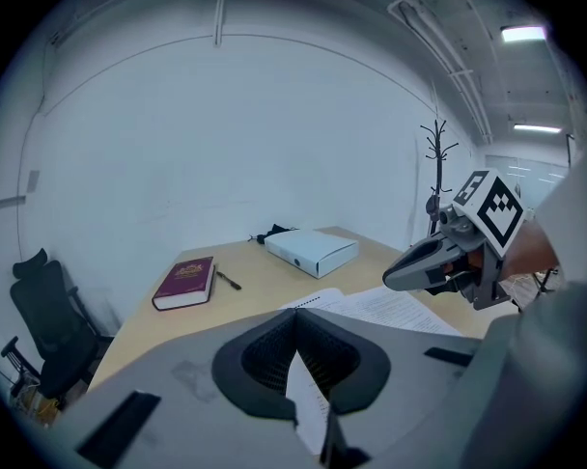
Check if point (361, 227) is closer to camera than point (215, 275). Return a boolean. False
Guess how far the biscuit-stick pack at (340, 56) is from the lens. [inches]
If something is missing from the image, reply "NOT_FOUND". NOT_FOUND
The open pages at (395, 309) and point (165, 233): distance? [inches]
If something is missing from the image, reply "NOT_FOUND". 39.8
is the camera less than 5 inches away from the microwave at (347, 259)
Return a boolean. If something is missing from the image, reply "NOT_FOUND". NOT_FOUND
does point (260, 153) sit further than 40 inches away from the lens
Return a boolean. False
